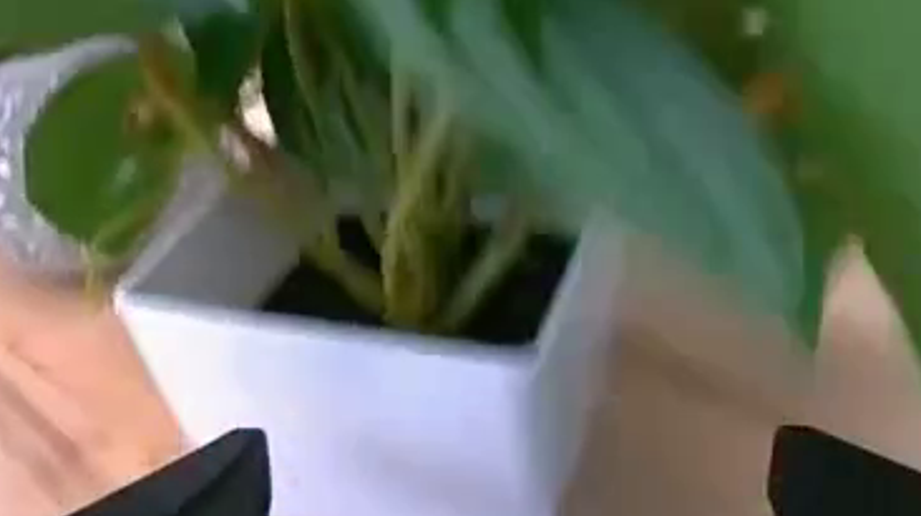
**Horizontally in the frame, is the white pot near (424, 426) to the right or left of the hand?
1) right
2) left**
2) left

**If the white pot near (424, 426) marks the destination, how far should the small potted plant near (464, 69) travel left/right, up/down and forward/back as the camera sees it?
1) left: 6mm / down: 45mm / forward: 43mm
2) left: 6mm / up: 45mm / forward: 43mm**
1) left: 6mm / down: 45mm / forward: 43mm

